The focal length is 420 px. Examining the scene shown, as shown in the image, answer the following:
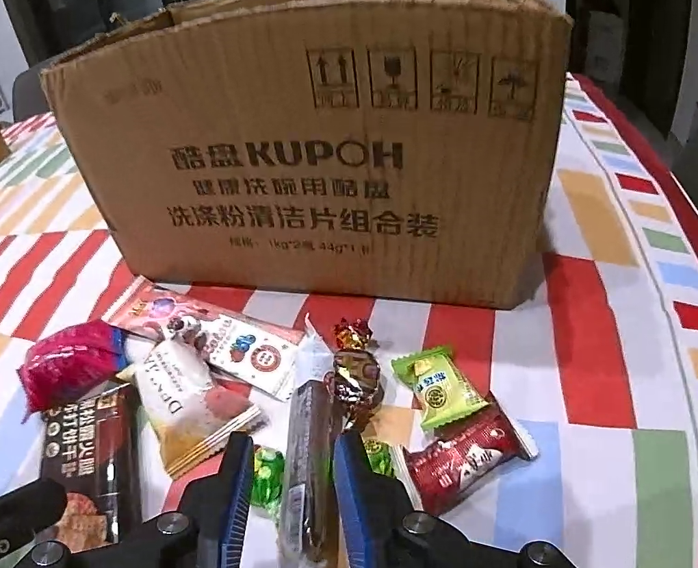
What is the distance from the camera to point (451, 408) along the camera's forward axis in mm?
168

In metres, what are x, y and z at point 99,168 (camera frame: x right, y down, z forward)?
(-0.126, -0.064, 0.186)

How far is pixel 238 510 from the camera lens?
0.081m

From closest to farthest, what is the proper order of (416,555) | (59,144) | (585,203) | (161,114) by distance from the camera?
1. (416,555)
2. (161,114)
3. (585,203)
4. (59,144)

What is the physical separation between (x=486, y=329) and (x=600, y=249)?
0.119 metres

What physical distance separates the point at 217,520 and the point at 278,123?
0.464 ft

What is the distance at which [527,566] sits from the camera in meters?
0.062

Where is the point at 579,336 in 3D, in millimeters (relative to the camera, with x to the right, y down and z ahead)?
(126, 24, 204)

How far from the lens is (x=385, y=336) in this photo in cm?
21.2

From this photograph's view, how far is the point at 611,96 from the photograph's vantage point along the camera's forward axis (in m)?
2.503

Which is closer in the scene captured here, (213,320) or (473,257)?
(473,257)

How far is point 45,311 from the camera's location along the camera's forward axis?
246 millimetres

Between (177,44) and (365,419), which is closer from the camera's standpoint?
(177,44)

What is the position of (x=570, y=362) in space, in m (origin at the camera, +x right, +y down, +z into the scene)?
(0.115, 0.036, 0.193)

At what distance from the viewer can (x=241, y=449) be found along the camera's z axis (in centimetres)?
10.1

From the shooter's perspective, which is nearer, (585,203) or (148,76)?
(148,76)

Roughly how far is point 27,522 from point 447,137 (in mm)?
203

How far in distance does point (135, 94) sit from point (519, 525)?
241mm

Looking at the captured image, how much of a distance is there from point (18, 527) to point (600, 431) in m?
0.239

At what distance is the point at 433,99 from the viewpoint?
5.55 inches

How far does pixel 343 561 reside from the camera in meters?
0.136

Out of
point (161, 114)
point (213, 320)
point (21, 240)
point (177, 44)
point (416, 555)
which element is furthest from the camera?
point (21, 240)

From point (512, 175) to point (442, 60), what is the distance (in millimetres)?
54
